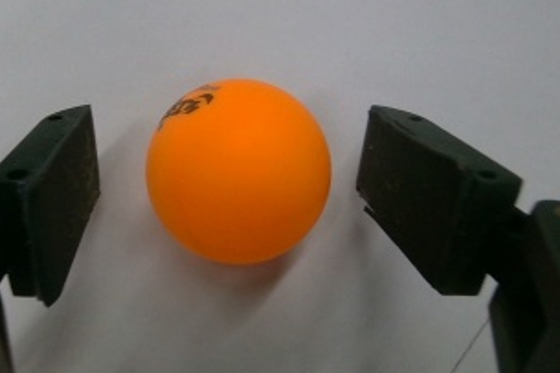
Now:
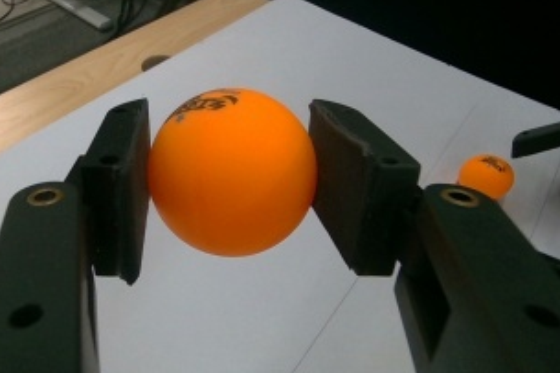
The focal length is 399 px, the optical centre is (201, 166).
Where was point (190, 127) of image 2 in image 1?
moved
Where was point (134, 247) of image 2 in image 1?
on the gripper
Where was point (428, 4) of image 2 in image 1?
out of view
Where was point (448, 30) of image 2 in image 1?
out of view
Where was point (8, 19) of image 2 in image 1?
out of view
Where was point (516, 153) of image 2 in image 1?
out of view
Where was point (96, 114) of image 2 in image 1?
out of view
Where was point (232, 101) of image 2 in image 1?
moved
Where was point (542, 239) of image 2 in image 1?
out of view
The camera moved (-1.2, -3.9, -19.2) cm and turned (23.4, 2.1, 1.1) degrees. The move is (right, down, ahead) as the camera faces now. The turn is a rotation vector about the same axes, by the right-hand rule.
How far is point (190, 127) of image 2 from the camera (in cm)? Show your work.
Match in image 1: it moved, so can't triangulate
Estimated depth ≈ 10.1 cm
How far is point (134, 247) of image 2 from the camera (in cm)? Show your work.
Match in image 1: it moves with the camera, so can't triangulate
Estimated depth ≈ 8.9 cm
